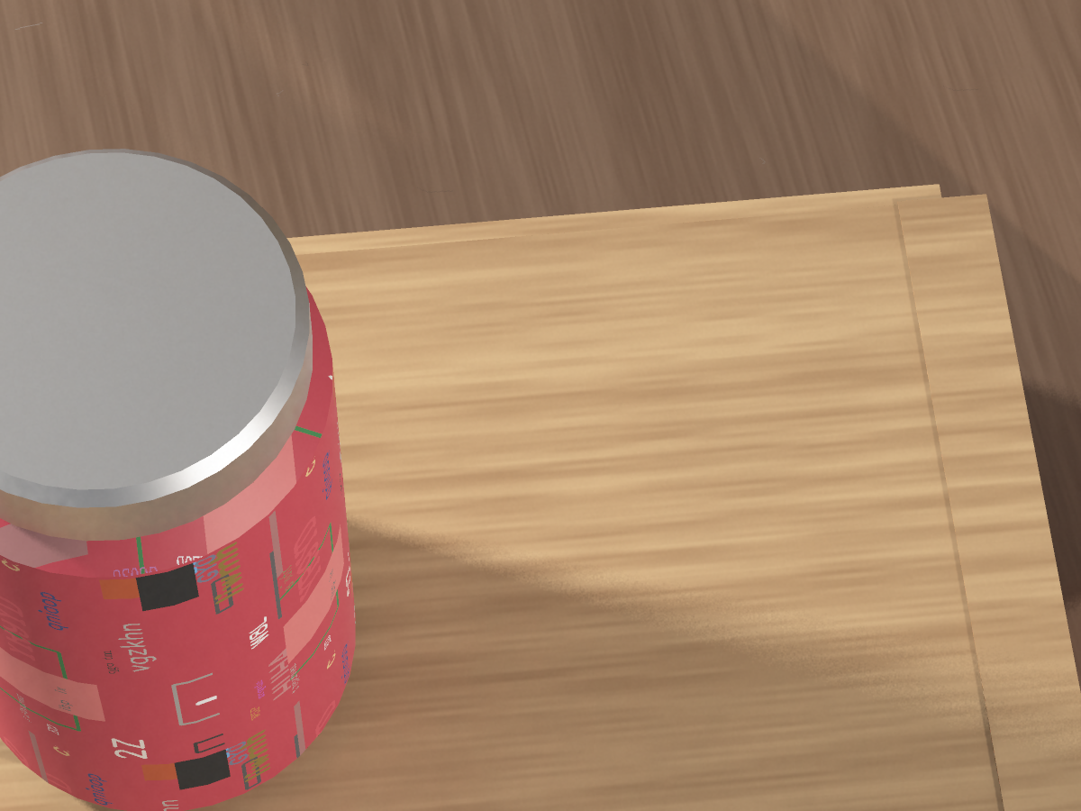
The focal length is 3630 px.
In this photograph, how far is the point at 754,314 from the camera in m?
0.70

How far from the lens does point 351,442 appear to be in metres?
0.68

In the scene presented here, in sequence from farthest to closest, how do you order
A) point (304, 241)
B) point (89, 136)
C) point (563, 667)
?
point (89, 136) → point (304, 241) → point (563, 667)

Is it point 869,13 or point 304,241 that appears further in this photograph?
point 869,13

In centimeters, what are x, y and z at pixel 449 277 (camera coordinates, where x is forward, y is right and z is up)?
(70.1, -1.8, 2.5)

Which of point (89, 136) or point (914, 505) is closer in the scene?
point (914, 505)

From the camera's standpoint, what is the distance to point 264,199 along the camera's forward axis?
1002mm

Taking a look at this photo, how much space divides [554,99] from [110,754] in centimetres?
43.2

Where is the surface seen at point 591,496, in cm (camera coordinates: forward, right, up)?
(67.8, 1.0, -1.7)

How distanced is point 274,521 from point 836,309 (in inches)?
6.60

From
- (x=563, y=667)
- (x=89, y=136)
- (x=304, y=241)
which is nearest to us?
(x=563, y=667)

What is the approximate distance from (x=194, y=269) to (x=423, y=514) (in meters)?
0.13

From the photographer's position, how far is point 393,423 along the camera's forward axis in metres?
0.69

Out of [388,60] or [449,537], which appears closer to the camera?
[449,537]

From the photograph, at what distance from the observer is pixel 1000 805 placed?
2.129 feet

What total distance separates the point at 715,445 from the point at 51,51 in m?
0.40

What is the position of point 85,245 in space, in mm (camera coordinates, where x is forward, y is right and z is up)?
(564, -71, 25)

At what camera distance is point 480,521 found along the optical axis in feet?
2.22

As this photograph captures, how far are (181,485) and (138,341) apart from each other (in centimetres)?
2.5

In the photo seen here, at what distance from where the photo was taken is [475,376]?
691mm

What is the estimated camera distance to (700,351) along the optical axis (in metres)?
0.69

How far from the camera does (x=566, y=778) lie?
65.1 cm

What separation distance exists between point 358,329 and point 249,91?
0.34 m
